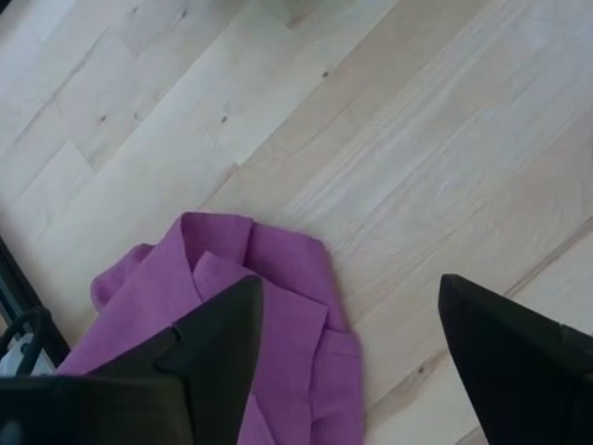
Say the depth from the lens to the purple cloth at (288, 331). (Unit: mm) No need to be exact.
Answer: 248 mm
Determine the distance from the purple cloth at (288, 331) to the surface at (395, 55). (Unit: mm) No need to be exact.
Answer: 198 mm
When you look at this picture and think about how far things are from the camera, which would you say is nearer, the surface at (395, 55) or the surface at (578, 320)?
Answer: The surface at (578, 320)
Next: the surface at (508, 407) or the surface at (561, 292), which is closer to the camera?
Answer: The surface at (508, 407)
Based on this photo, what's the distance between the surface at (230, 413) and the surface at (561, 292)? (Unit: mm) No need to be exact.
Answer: 222 mm
